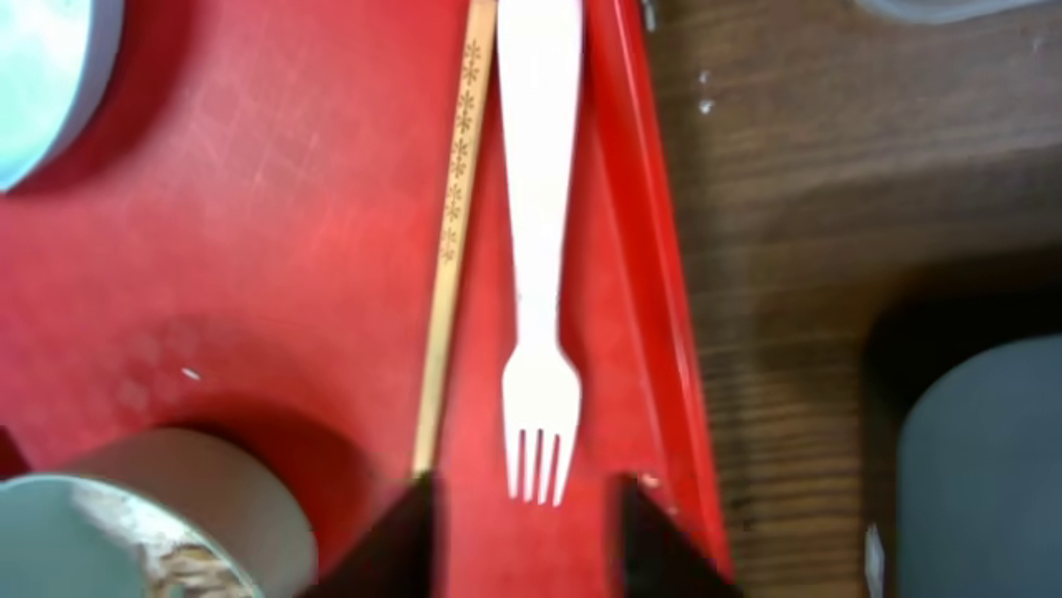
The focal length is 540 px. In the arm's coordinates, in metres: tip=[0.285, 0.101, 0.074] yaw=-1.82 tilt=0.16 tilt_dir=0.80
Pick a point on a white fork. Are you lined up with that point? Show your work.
White fork: pixel (540, 24)
Where the gripper would land: (560, 327)
Offset right in the image ≈ -0.008 m
Offset up in the image ≈ 0.085 m
Image right, in the arm's axes = (cos(yaw), sin(yaw)) = (cos(-1.82), sin(-1.82)) = (-0.247, -0.969)
Image up, in the arm's axes = (-sin(yaw), cos(yaw)) = (0.969, -0.247)
Move = offset right * image right + offset up * image up = -0.008 * (-0.247, -0.969) + 0.085 * (0.969, -0.247) = (0.084, -0.013) m
Target = tip + move = (0.285, 0.101) + (0.084, -0.013) = (0.369, 0.088) m
Distance to move = sqrt(0.084^2 + (-0.013)^2) = 0.085 m
Lined up (within 0.02 m)? 0.085 >= 0.02, so no
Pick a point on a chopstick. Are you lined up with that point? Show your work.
Chopstick: pixel (477, 55)
Where the gripper would land: (560, 327)
Offset right in the image ≈ -0.026 m
Offset up in the image ≈ 0.077 m
Image right, in the arm's axes = (cos(yaw), sin(yaw)) = (cos(-1.82), sin(-1.82)) = (-0.247, -0.969)
Image up, in the arm's axes = (-sin(yaw), cos(yaw)) = (0.969, -0.247)
Move = offset right * image right + offset up * image up = -0.026 * (-0.247, -0.969) + 0.077 * (0.969, -0.247) = (0.081, 0.006) m
Target = tip + move = (0.285, 0.101) + (0.081, 0.006) = (0.366, 0.107) m
Distance to move = sqrt(0.081^2 + 0.006^2) = 0.081 m
Lined up (within 0.02 m)? 0.081 >= 0.02, so no
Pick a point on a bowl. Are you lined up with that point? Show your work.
Bowl: pixel (60, 34)
Where the gripper would land: (560, 327)
Offset right in the image ≈ -0.152 m
Offset up in the image ≈ 0.084 m
Image right, in the arm's axes = (cos(yaw), sin(yaw)) = (cos(-1.82), sin(-1.82)) = (-0.247, -0.969)
Image up, in the arm's axes = (-sin(yaw), cos(yaw)) = (0.969, -0.247)
Move = offset right * image right + offset up * image up = -0.152 * (-0.247, -0.969) + 0.084 * (0.969, -0.247) = (0.119, 0.127) m
Target = tip + move = (0.285, 0.101) + (0.119, 0.127) = (0.404, 0.228) m
Distance to move = sqrt(0.119^2 + 0.127^2) = 0.174 m
Lined up (within 0.02 m)? 0.174 >= 0.02, so no
